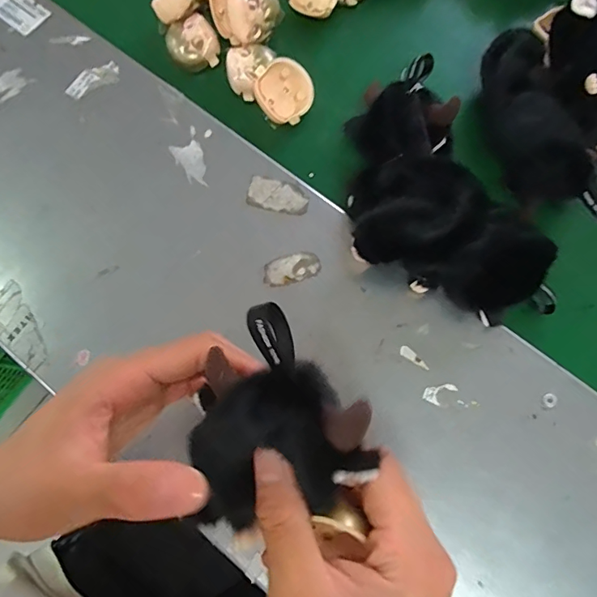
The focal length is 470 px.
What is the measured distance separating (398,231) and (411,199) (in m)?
0.024

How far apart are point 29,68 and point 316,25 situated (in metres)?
0.258

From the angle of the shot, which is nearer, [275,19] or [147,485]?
[147,485]

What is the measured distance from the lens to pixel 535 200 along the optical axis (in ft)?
1.188

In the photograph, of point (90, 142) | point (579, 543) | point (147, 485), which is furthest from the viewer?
point (90, 142)

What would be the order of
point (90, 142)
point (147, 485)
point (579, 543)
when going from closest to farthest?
1. point (147, 485)
2. point (579, 543)
3. point (90, 142)

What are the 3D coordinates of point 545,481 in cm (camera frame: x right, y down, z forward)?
(16.4, 12.1, 30.4)

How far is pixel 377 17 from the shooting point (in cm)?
45.2

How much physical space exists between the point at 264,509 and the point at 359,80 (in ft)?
1.279

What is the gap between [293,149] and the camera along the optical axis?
413mm

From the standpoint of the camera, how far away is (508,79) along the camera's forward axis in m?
0.366

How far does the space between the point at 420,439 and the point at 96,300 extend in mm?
256

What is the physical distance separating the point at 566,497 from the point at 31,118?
49.4 cm

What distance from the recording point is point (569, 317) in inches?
13.99

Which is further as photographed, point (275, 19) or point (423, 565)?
point (275, 19)

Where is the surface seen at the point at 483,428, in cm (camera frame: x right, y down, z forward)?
(12.7, 8.9, 31.5)

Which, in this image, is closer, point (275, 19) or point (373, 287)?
point (373, 287)

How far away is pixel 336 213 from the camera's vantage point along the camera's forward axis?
1.183 feet

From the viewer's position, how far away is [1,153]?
382mm

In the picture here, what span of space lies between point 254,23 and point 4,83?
21.8cm

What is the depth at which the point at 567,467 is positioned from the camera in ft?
1.001

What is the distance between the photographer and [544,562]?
0.953 ft

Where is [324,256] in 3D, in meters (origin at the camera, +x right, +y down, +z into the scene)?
(0.020, -0.031, 0.350)
